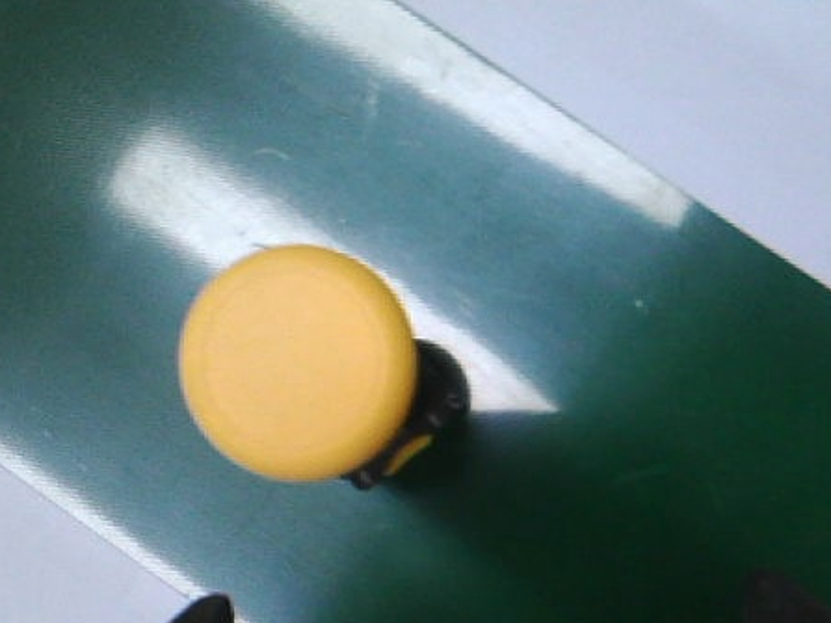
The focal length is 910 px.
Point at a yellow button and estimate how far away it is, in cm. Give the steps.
Pixel: (298, 348)
Edges: (180, 375), (415, 352)
Apparent size = √((415 − 180)² + (375 − 352)²) = 236 px
True size ≈ 3.2 cm
Distance from the camera = focal length × true size / apparent size = 910 × 3.2 / 236 = 12.3 cm
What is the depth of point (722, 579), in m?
0.212
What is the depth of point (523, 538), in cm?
21.4
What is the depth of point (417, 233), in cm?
21.8
